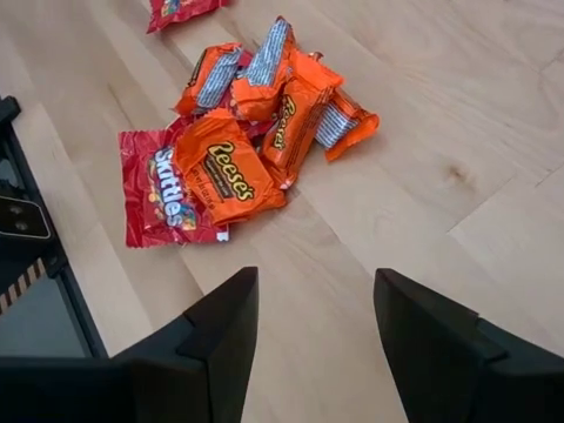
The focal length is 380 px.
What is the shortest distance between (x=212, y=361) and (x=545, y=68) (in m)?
0.237

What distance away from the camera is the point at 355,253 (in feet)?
0.745

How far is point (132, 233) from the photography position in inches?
10.38

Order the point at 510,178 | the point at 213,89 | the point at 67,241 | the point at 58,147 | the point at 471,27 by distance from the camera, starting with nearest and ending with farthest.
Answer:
the point at 510,178 < the point at 471,27 < the point at 213,89 < the point at 67,241 < the point at 58,147

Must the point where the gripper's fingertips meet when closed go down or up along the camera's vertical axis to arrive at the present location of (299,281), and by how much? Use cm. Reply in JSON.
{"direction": "down", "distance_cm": 2.5}

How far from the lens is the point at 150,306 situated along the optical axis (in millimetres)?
277

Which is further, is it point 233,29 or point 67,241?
point 67,241

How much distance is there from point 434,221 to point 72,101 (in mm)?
339

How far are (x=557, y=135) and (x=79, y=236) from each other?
1.132 feet

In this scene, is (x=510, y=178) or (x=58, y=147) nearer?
(x=510, y=178)

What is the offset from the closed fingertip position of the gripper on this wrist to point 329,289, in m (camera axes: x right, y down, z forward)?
(0.018, 0.028, 0.120)

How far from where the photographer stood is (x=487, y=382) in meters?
0.057

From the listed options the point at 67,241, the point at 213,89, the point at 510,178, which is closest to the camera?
the point at 510,178

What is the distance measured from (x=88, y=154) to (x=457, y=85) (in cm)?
29.9

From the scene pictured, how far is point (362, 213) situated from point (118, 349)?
0.206 metres

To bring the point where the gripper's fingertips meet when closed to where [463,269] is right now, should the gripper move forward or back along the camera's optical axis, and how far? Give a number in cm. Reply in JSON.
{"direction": "forward", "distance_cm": 9.4}

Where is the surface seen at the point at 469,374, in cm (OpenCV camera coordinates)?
(3.1, 2.7, 6.1)

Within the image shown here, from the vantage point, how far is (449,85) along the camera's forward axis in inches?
8.85

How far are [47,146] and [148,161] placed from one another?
0.162 m

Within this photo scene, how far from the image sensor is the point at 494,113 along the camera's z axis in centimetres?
21.2

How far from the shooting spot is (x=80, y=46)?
37.2 cm

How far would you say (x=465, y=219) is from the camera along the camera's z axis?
0.207 m

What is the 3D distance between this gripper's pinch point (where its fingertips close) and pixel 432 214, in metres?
0.130

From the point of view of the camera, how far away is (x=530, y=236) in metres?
0.193

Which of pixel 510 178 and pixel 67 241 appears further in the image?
pixel 67 241

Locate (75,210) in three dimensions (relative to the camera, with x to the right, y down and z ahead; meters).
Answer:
(-0.179, 0.000, 0.327)

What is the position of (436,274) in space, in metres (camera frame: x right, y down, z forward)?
(0.085, 0.035, 0.207)
